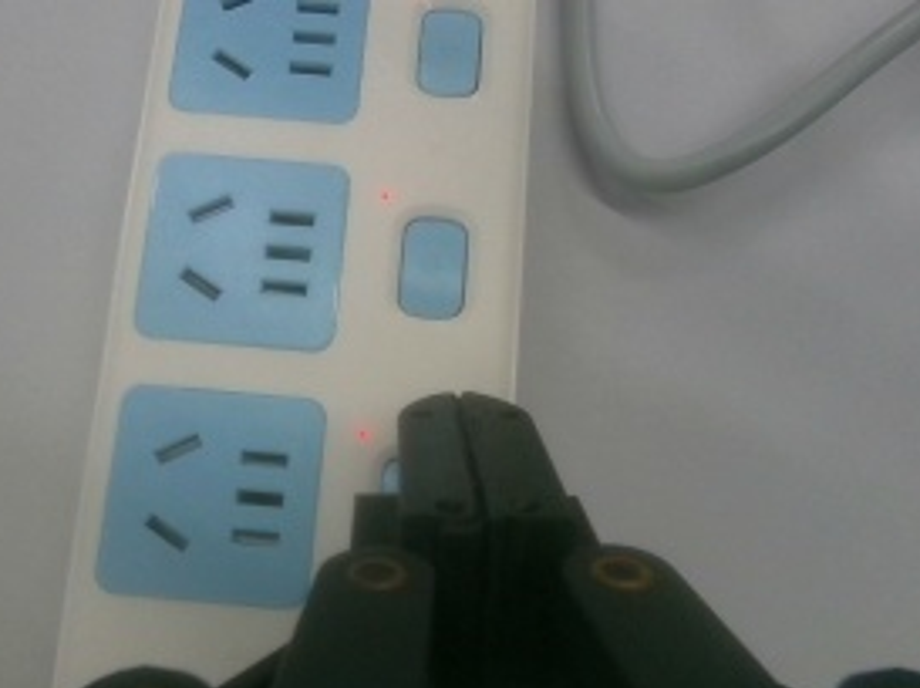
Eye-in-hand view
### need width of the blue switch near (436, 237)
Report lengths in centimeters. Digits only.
1.1

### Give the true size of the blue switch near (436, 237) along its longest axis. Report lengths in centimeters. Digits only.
1.8

